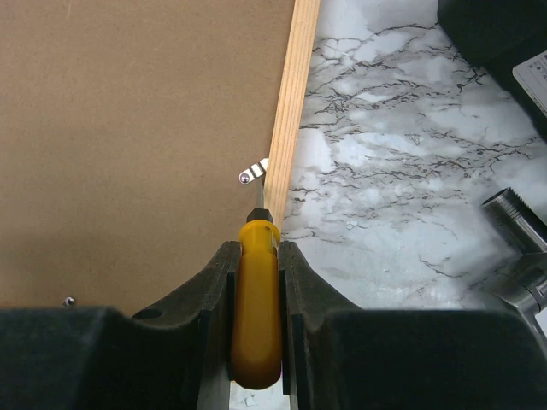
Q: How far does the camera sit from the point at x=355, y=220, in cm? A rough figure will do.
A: 22 centimetres.
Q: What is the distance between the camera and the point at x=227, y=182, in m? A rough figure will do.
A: 0.21 metres.
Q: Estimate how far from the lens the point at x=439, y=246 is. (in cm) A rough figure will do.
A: 22 centimetres.
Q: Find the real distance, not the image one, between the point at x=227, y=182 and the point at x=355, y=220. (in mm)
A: 86 millimetres.
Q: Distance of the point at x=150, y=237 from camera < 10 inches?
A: Yes.
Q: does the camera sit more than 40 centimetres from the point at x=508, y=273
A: No.
